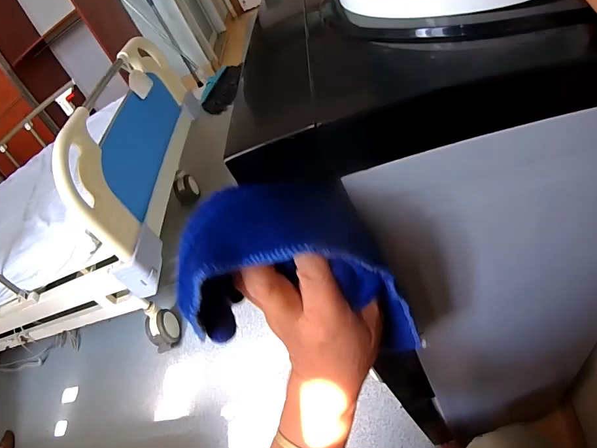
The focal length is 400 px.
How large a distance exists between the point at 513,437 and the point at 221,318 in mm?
497

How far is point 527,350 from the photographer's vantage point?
0.416 m

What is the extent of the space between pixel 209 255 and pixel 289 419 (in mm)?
165

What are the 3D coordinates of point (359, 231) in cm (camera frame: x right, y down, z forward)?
(3.4, 0.4, 22.5)

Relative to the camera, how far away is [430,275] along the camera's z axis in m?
0.276

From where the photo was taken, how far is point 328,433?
263 mm

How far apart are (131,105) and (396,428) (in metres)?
1.326

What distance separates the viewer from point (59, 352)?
1.732 m

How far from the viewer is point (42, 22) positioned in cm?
233.6

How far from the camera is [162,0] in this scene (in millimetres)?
2626

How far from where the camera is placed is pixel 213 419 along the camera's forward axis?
3.904 feet

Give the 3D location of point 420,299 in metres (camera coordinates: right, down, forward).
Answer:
(0.094, 0.059, 0.299)

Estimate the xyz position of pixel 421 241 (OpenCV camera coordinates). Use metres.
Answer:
(0.077, 0.011, 0.247)

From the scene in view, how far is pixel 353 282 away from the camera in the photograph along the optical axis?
0.749 feet

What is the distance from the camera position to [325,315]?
0.226 meters
